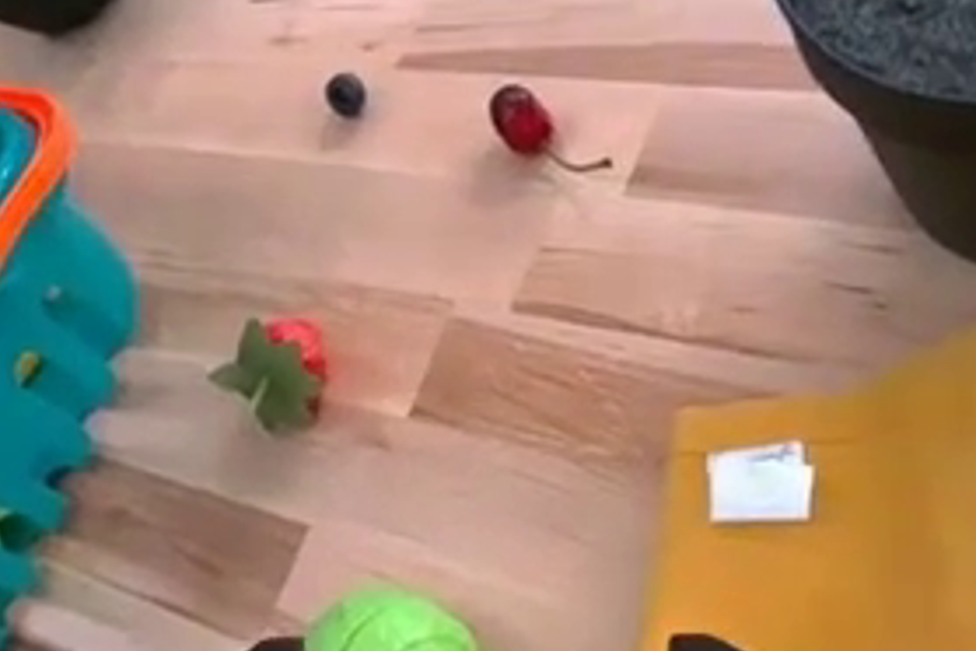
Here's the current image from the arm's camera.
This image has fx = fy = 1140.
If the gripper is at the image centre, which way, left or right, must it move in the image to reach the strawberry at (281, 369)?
Left.

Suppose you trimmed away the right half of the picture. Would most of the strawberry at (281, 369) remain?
Yes.

